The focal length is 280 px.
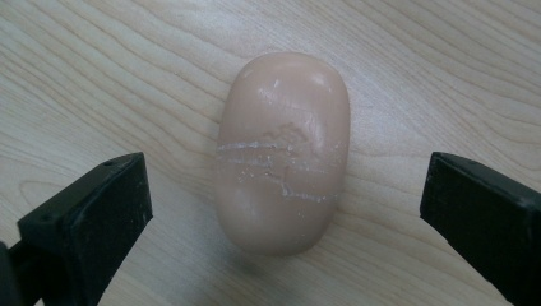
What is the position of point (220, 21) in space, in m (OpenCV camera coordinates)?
(-0.025, -0.065, 0.136)

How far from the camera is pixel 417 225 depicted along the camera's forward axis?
14.1cm

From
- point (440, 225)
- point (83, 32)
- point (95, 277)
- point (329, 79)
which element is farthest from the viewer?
point (83, 32)

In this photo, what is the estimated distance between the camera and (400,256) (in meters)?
0.143

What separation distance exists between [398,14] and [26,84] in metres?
0.190

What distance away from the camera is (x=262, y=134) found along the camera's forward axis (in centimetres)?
11.4

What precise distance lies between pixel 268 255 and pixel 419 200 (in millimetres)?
81

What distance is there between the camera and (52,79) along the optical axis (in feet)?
0.461

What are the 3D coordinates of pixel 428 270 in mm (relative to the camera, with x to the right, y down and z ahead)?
(82, 61, 143)

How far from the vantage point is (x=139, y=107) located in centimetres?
14.0

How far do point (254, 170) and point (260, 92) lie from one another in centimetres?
3.2

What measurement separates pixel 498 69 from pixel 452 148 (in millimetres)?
44

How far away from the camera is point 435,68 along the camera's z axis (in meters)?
0.135

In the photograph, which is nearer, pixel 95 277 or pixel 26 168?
pixel 95 277

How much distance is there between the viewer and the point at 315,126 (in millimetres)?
114

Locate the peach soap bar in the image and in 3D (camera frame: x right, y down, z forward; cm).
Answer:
(283,153), at (0.6, 0.0, 11.5)

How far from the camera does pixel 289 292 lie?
14.6 centimetres
